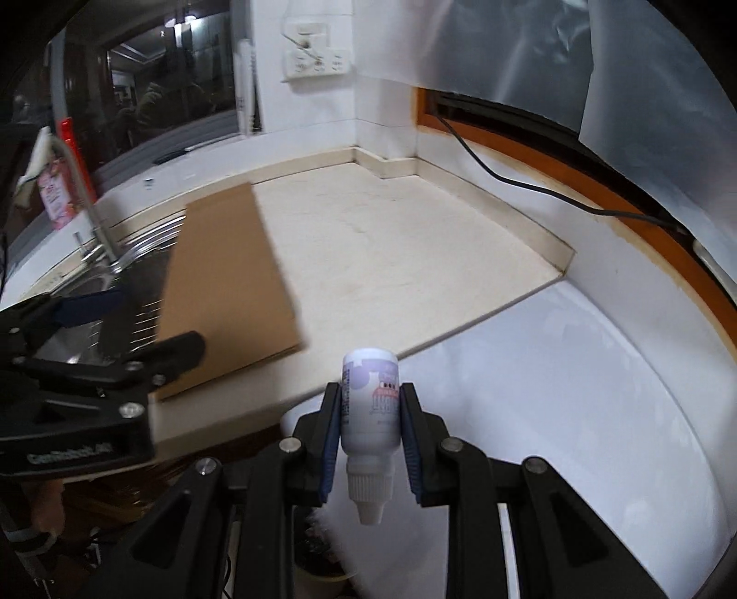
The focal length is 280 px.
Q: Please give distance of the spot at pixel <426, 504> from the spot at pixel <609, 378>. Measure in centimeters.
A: 29.2 cm
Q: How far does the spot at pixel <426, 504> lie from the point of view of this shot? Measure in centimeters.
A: 6.4 cm
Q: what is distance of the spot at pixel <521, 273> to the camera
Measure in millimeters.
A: 331 mm
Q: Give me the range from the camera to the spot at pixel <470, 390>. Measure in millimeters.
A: 226 mm
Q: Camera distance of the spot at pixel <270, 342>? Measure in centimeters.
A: 24.7 cm
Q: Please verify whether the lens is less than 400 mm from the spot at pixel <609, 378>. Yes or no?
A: yes
